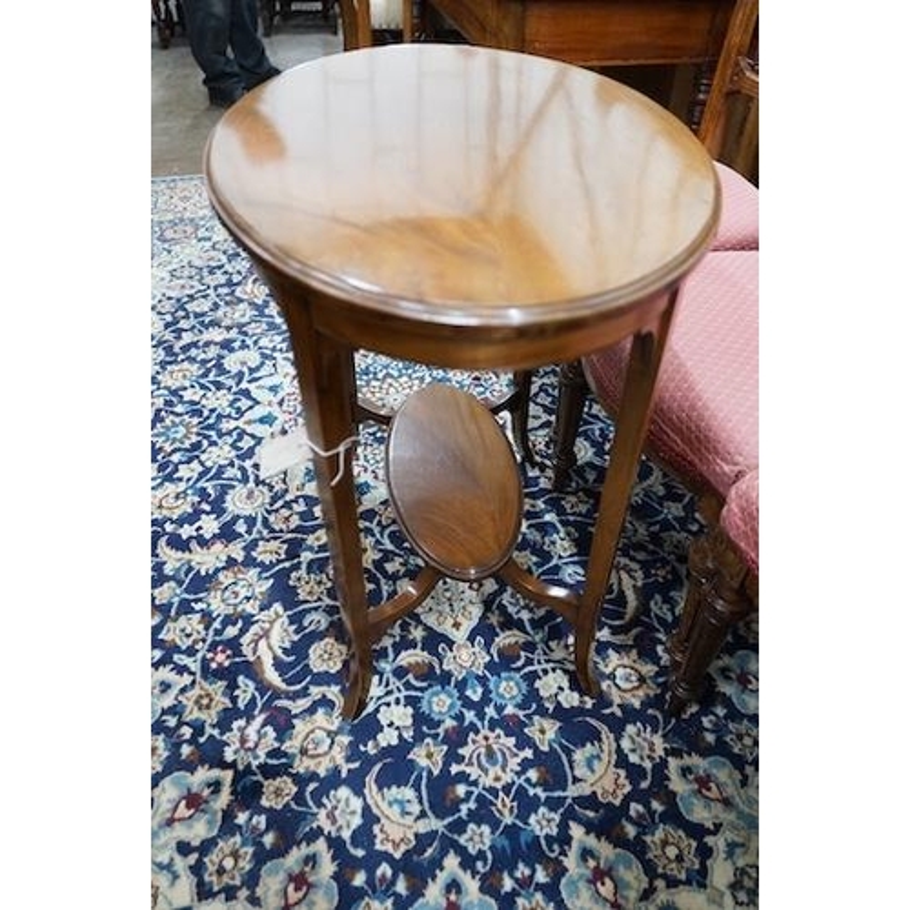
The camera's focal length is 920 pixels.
To grasp the curved table leg at (332, 490), what opening width is needed? A rough figure will do.
Answer: 4 centimeters
Could you tell me how far apart the curved table leg at (332, 490) and the carved chair leg at (707, 616) really are? A rough figure will do.
Answer: 55 centimeters
Please report the distance between the lens and the carved chair leg at (707, 616). A rough figure will do.
Answer: 126 centimeters
